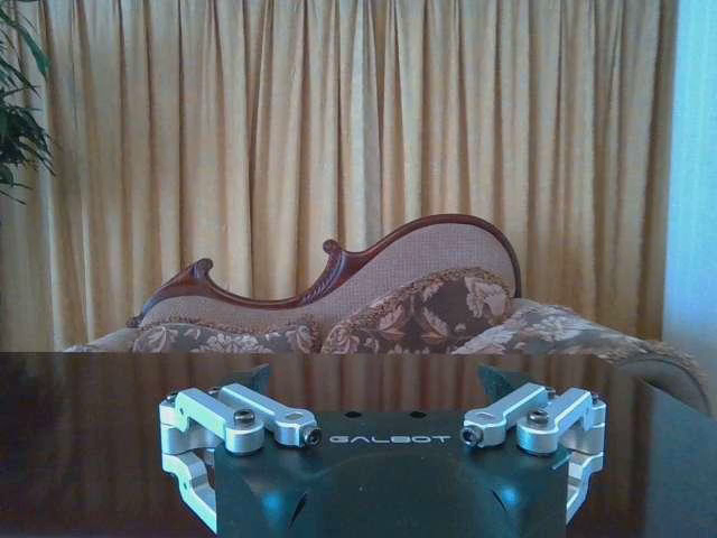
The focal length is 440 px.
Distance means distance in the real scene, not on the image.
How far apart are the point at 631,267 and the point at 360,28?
1988mm

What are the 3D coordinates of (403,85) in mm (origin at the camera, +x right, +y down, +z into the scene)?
(273, -1009, 2369)

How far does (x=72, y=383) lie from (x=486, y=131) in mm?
2313

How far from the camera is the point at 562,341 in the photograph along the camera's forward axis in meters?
1.233

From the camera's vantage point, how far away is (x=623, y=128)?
7.870 feet

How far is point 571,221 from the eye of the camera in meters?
2.429

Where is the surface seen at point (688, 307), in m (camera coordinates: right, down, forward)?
(1.447, 0.155, 1.876)

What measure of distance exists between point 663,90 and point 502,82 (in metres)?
0.861

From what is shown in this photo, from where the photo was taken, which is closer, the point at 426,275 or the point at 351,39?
the point at 426,275

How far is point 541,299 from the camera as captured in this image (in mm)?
2451

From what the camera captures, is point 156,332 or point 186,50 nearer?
point 156,332

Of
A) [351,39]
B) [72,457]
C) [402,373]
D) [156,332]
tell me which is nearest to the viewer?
[72,457]

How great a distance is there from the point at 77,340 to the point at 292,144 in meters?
1.653

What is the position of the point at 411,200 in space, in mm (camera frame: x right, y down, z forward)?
(321, -396, 2420)

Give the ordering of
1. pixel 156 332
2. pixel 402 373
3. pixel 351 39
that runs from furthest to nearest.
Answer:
1. pixel 351 39
2. pixel 156 332
3. pixel 402 373

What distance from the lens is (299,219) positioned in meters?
2.439

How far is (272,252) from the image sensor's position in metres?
2.472

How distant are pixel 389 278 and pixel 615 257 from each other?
57.89 inches

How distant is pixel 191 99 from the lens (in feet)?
7.858

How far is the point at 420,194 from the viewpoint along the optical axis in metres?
2.423

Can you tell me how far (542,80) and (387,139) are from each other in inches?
35.54

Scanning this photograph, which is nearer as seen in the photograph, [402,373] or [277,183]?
[402,373]

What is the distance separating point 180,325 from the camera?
169.4 centimetres
